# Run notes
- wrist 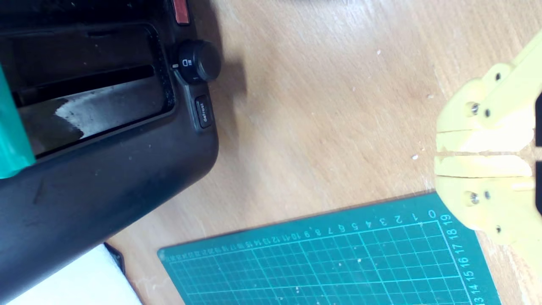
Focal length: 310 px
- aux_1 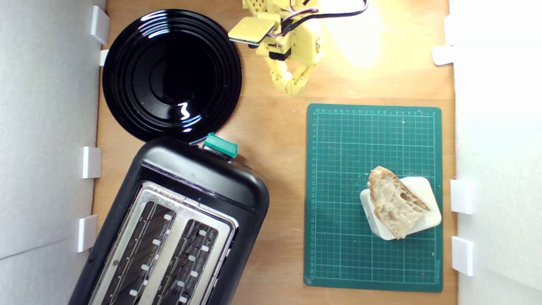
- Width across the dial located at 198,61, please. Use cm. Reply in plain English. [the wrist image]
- My estimate is 3.8 centimeters.
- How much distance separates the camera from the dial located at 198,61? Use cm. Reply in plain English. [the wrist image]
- About 25.9 centimeters.
